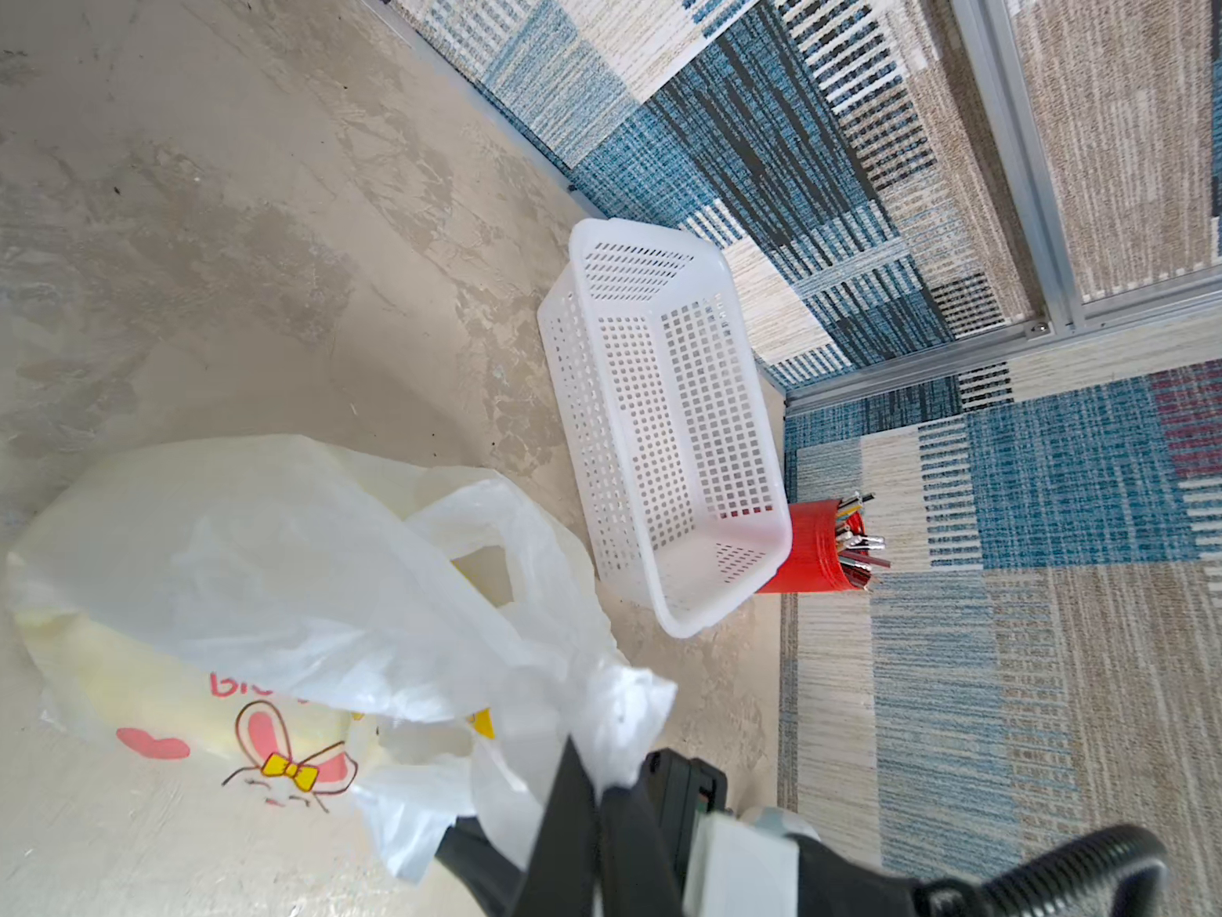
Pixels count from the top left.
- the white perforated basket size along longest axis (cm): 36.0
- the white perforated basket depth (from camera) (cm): 66.2
